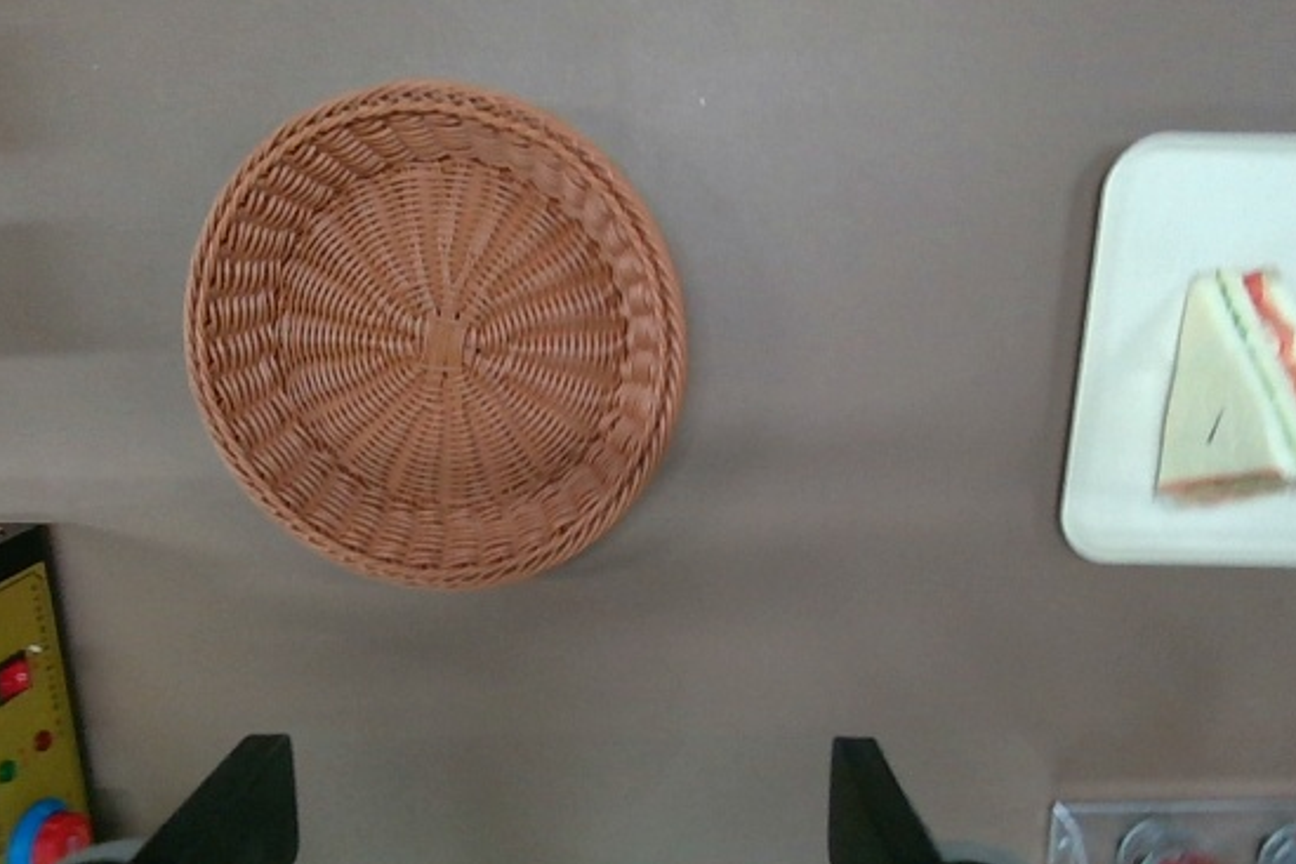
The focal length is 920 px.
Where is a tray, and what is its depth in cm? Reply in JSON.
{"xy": [1193, 201], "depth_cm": 55.1}
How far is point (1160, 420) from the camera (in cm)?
58.3
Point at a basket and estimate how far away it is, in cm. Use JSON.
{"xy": [434, 307], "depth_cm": 56.2}
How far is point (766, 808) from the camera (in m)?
0.655
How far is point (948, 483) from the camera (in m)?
0.597
